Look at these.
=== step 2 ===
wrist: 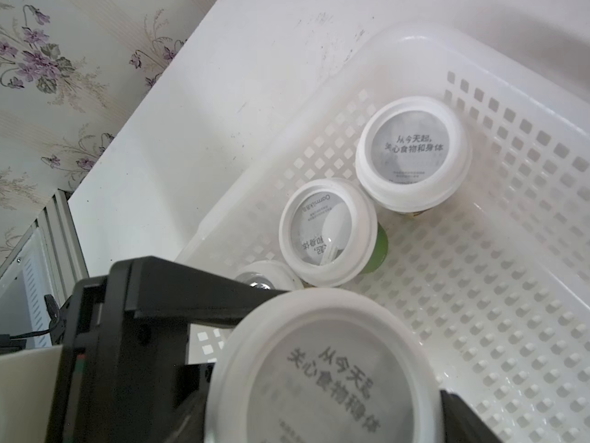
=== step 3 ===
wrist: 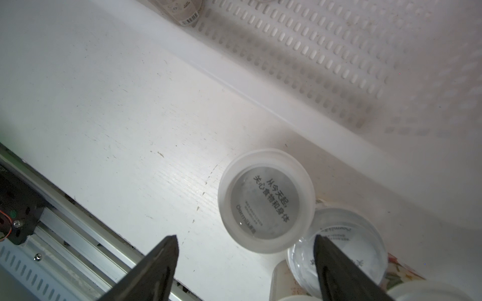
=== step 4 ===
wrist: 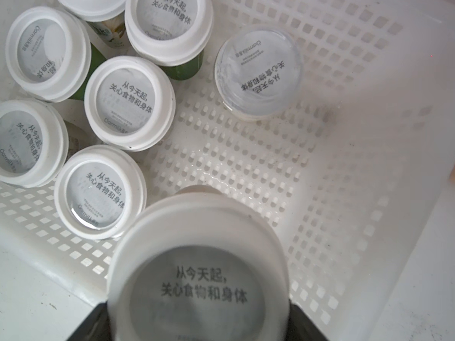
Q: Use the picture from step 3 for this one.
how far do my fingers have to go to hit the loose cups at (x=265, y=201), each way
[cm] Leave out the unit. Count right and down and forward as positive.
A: (+1.7, -0.1, +3.3)
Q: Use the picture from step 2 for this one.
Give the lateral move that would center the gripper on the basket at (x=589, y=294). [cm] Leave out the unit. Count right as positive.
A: +17.9
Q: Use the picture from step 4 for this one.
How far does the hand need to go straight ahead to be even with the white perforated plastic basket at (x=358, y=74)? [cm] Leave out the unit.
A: 17.3
